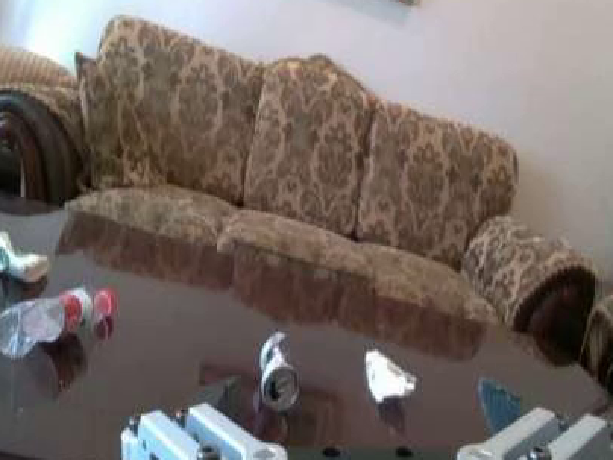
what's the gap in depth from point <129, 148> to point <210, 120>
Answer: Roughly 0.30 meters
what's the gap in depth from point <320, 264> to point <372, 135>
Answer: Roughly 0.62 meters
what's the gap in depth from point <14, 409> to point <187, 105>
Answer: Roughly 1.69 meters
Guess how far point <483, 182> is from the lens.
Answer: Roughly 2.35 meters
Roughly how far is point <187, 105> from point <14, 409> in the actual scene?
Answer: Roughly 1.80 meters
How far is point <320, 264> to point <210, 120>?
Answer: Roughly 0.88 meters
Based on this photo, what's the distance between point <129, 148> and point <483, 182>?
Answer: Roughly 1.60 meters
